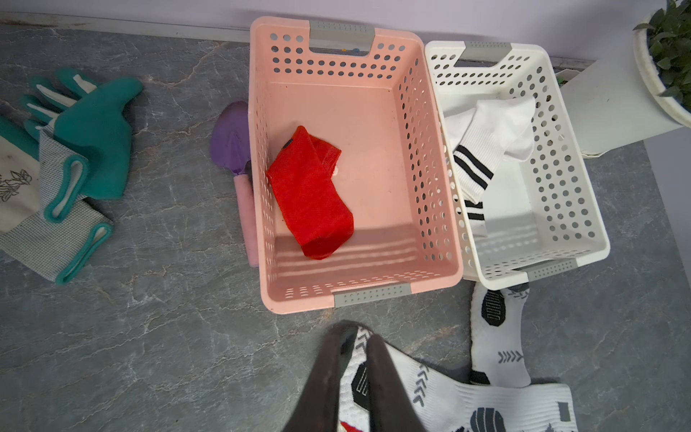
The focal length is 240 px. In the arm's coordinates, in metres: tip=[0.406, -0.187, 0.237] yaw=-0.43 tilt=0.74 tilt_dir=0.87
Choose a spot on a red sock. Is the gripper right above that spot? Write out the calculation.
Red sock: pixel (317, 216)
Going straight down, the gripper lands at: (314, 308)
Gap right in the image ~ 0.007 m
Gap up in the image ~ 0.093 m
Image right, in the arm's axes = (cos(yaw), sin(yaw)) = (cos(-0.43), sin(-0.43)) = (0.909, -0.417)
Image up, in the arm's axes = (-sin(yaw), cos(yaw)) = (0.417, 0.909)
Move = gap right * image right + gap up * image up = 0.007 * (0.909, -0.417) + 0.093 * (0.417, 0.909) = (0.045, 0.082) m
Goal = tip + move = (0.406, -0.187) + (0.045, 0.082) = (0.451, -0.105) m
Length of the move = sqrt(0.045**2 + 0.082**2) = 0.094 m
Lined up (within 0.02 m)? 0.094 >= 0.02, so no
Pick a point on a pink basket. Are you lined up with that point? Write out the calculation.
Pink basket: pixel (361, 101)
Going straight down, the gripper lands at: (314, 308)
Gap right in the image ~ 0.069 m
Gap up in the image ~ 0.268 m
Image right, in the arm's axes = (cos(yaw), sin(yaw)) = (cos(-0.43), sin(-0.43)) = (0.909, -0.417)
Image up, in the arm's axes = (-sin(yaw), cos(yaw)) = (0.417, 0.909)
Move = gap right * image right + gap up * image up = 0.069 * (0.909, -0.417) + 0.268 * (0.417, 0.909) = (0.174, 0.215) m
Goal = tip + move = (0.406, -0.187) + (0.174, 0.215) = (0.580, 0.028) m
Length of the move = sqrt(0.174**2 + 0.215**2) = 0.277 m
Lined up (within 0.02 m)? 0.277 >= 0.02, so no
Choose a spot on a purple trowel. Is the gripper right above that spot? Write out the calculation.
Purple trowel: pixel (231, 156)
Going straight down, the gripper lands at: (314, 308)
Gap right in the image ~ -0.098 m
Gap up in the image ~ 0.159 m
Image right, in the arm's axes = (cos(yaw), sin(yaw)) = (cos(-0.43), sin(-0.43)) = (0.909, -0.417)
Image up, in the arm's axes = (-sin(yaw), cos(yaw)) = (0.417, 0.909)
Move = gap right * image right + gap up * image up = -0.098 * (0.909, -0.417) + 0.159 * (0.417, 0.909) = (-0.023, 0.185) m
Goal = tip + move = (0.406, -0.187) + (-0.023, 0.185) = (0.383, -0.002) m
Length of the move = sqrt((-0.023)**2 + 0.185**2) = 0.186 m
Lined up (within 0.02 m)? 0.186 >= 0.02, so no
